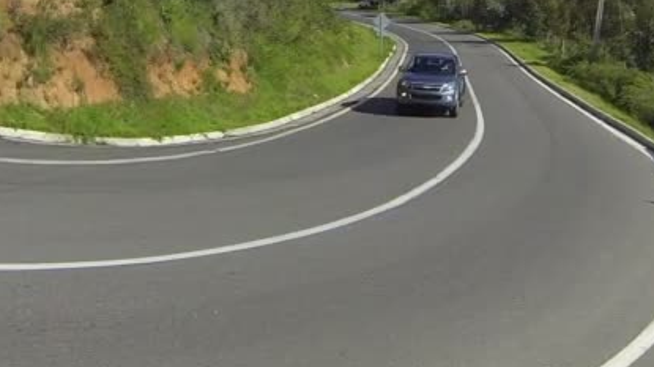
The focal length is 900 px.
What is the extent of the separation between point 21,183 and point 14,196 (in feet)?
2.43

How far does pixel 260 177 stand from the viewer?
43.2 feet

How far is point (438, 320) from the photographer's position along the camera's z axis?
23.8 feet

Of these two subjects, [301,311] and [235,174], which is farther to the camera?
[235,174]

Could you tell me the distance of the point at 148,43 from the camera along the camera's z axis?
19.8 m

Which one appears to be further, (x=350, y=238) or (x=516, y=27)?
(x=516, y=27)

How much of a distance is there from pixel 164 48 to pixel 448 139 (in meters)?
6.81

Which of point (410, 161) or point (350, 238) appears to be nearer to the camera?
point (350, 238)

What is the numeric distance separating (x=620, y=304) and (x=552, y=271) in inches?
37.0

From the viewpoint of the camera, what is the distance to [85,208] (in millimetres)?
10042

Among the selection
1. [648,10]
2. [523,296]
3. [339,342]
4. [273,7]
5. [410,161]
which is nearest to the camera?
[339,342]

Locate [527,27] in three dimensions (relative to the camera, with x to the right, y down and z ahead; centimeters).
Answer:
(1535, -1200, 6961)

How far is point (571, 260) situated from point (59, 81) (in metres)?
11.3

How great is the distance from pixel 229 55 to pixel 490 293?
652 inches

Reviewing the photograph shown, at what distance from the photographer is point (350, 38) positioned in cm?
4296

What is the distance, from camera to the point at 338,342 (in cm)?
657

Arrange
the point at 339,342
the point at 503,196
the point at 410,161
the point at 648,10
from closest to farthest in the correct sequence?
the point at 339,342, the point at 503,196, the point at 410,161, the point at 648,10

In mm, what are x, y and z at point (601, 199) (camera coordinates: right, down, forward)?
(3915, 222, 13083)

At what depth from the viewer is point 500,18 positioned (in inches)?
2891

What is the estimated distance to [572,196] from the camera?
43.3 ft

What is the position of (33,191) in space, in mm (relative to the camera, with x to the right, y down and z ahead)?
(-3548, 98, 10661)

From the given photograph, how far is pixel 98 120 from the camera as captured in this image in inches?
665

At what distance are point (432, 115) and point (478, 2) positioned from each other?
55925mm
